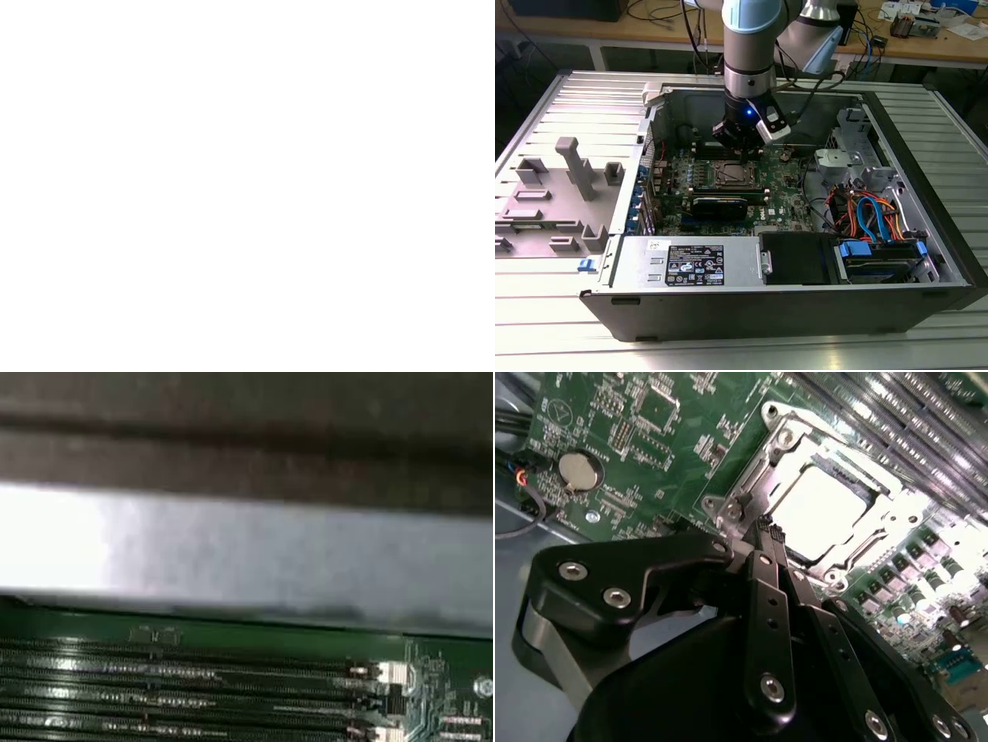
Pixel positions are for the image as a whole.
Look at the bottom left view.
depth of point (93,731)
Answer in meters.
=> 0.167 meters
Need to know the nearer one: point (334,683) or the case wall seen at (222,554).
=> the case wall seen at (222,554)
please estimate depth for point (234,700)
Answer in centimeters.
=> 17.2 centimeters
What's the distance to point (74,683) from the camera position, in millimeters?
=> 169 millimeters
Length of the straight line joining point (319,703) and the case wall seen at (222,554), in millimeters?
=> 153 millimeters
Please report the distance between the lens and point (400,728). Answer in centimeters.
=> 16.0 centimeters
